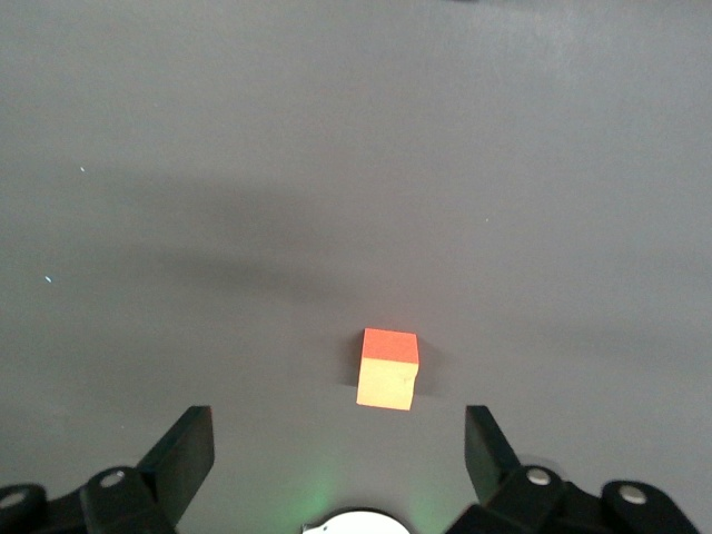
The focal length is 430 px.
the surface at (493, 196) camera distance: 438 mm
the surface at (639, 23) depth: 374 mm
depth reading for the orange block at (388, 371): 457 mm
